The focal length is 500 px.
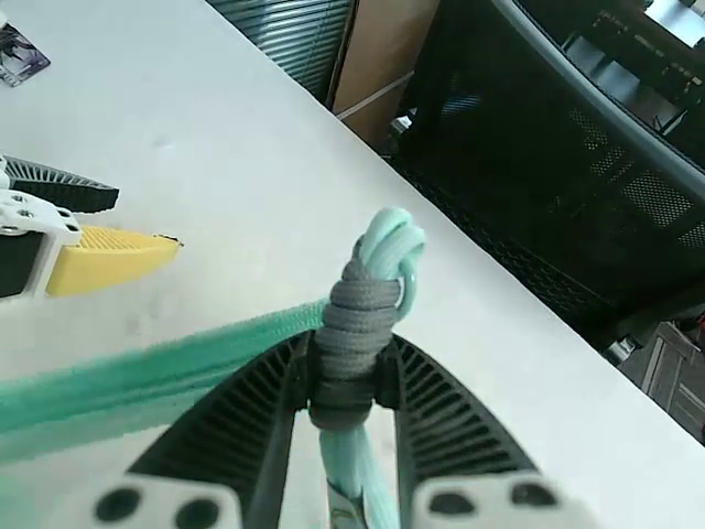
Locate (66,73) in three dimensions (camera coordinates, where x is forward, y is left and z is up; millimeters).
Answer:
(482, 288, 186)

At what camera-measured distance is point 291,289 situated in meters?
0.431

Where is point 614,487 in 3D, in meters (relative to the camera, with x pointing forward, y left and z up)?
(0.437, -0.220, -0.196)

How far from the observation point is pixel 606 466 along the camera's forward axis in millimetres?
446

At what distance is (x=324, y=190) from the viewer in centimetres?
50.8

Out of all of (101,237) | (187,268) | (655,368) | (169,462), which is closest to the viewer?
(169,462)

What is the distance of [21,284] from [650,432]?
20.79 inches

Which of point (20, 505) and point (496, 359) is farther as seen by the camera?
point (496, 359)

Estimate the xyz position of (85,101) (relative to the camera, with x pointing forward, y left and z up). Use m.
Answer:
(0.467, 0.260, 0.153)

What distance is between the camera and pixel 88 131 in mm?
448

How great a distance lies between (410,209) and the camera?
537 millimetres

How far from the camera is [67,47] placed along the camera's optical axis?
501mm

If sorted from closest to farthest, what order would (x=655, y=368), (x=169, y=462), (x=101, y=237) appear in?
(x=169, y=462) → (x=101, y=237) → (x=655, y=368)

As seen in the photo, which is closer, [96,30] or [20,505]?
[20,505]

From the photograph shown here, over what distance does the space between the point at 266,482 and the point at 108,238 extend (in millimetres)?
187

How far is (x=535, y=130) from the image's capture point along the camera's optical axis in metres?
0.548

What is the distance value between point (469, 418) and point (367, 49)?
144.2cm

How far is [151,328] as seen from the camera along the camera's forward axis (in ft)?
1.211

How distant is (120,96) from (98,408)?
1.299ft

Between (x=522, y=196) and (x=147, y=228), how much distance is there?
1.420 ft

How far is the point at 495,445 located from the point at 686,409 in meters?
1.617

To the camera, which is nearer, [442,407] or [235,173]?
[442,407]

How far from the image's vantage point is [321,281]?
446mm
